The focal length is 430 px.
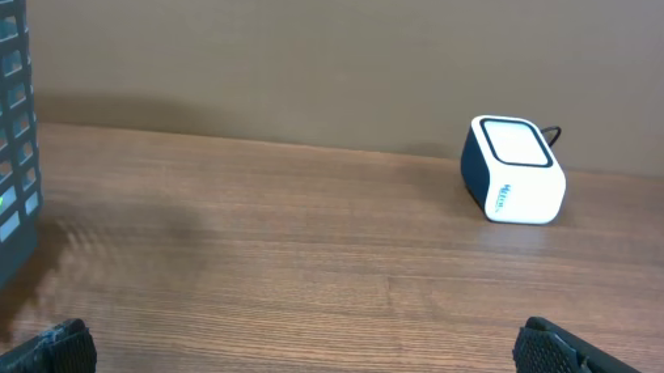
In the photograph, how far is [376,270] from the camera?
1.294 feet

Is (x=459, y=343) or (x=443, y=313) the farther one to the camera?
(x=443, y=313)

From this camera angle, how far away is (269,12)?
0.55 meters

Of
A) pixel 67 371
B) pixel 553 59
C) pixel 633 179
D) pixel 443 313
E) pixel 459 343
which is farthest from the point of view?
pixel 633 179

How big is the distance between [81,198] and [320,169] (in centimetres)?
28.4

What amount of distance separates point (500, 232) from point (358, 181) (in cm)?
17.7

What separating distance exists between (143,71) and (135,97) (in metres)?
0.04

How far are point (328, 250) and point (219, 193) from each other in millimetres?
154

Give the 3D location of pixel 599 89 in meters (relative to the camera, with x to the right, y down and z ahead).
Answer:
(0.368, -0.134, 0.605)

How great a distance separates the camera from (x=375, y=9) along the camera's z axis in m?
0.55

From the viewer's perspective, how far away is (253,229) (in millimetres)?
428

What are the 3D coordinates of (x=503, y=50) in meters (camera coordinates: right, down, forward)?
(0.226, -0.180, 0.577)

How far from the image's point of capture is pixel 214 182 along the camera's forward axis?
50.2cm

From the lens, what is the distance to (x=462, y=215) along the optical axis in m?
0.50

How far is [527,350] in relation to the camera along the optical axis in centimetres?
9.3

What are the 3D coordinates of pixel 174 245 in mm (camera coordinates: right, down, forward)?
(-148, 55, 391)

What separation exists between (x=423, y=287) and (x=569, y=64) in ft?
1.32

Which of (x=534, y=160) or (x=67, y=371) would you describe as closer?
(x=67, y=371)

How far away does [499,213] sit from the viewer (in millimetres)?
489

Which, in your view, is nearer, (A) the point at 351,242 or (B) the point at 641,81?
(A) the point at 351,242

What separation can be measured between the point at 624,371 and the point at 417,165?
1.786 ft

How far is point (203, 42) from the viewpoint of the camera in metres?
0.56

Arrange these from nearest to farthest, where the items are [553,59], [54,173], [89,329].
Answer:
[89,329] < [54,173] < [553,59]
